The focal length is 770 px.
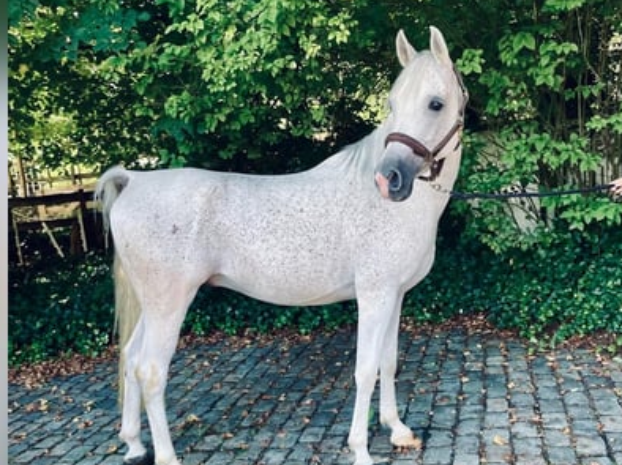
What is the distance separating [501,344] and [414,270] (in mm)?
3034

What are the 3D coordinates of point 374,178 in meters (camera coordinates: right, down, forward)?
(0.34, -0.28, 4.11)

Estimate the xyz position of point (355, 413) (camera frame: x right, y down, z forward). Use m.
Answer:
(0.25, 1.02, 4.22)

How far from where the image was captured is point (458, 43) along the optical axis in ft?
22.6

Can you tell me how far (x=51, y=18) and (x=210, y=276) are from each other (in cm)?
296

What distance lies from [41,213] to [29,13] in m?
3.24

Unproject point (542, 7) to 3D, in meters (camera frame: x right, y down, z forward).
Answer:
(2.00, -1.93, 6.68)

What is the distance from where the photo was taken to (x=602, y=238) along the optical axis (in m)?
7.01

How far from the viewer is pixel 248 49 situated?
230 inches

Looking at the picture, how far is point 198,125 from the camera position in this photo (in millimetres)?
7336

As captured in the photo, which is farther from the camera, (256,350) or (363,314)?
(256,350)

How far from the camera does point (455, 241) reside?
7.95 metres

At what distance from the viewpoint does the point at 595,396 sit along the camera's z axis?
532 centimetres

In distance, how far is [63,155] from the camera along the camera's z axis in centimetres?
797

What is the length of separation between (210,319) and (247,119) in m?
2.34

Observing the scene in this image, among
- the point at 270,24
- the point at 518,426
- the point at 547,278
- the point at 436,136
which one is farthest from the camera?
the point at 547,278

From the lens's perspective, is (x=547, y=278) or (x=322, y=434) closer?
(x=322, y=434)

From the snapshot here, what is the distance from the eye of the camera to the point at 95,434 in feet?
17.1

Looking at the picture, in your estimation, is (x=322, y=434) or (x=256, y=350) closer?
(x=322, y=434)

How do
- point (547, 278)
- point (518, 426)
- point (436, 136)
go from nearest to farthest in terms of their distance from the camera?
point (436, 136) < point (518, 426) < point (547, 278)

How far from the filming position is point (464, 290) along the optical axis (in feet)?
25.9

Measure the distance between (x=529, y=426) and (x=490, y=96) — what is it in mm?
3220

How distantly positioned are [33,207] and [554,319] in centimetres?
543
